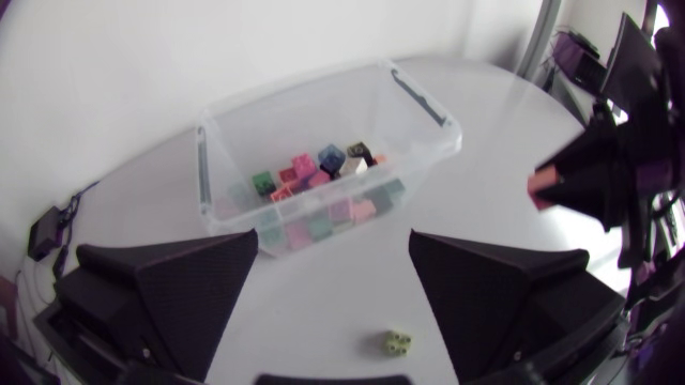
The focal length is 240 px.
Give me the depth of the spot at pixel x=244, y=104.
Approx. 29.7 cm.
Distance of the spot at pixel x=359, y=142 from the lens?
Approx. 43.5 cm.
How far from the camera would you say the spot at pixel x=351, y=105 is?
Approx. 37.0 cm.
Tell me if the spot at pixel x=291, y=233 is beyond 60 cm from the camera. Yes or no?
No.
